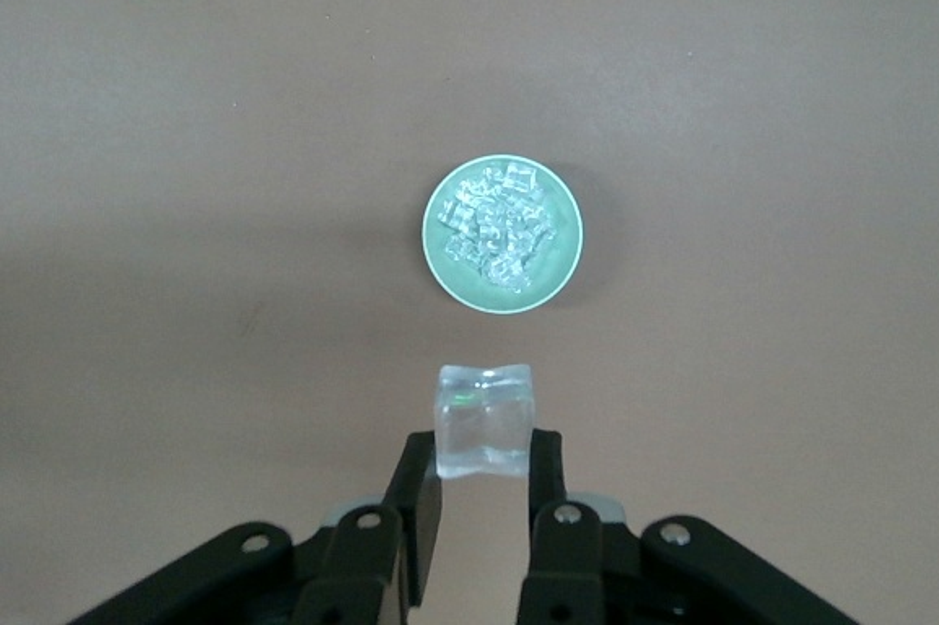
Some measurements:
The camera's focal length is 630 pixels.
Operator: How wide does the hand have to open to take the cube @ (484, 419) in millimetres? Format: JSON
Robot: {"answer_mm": 27}
